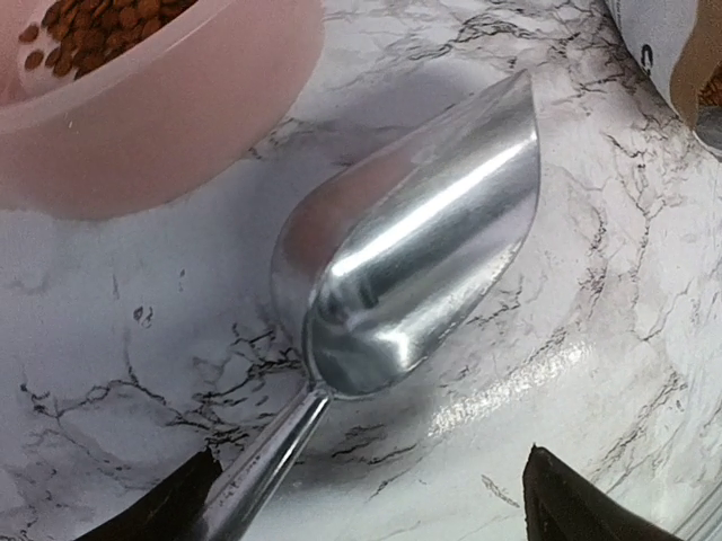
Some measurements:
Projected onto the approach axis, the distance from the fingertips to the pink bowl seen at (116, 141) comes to 2.3 cm.
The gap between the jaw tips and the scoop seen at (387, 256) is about 5.9 cm.
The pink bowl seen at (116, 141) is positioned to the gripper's left.
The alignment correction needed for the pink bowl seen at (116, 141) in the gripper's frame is 6.5 cm to the left and 8.6 cm up.
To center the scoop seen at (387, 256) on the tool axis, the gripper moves 0.4 cm to the right and 5.2 cm up.
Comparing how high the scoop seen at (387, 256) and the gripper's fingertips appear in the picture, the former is higher.
